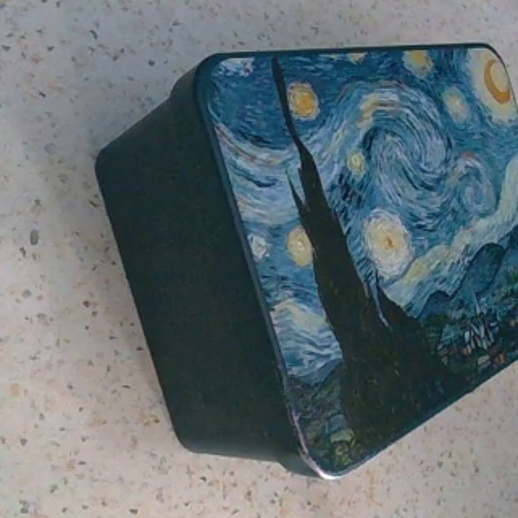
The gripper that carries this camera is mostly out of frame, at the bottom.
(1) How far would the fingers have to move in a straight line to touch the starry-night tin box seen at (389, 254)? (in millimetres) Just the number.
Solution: 137
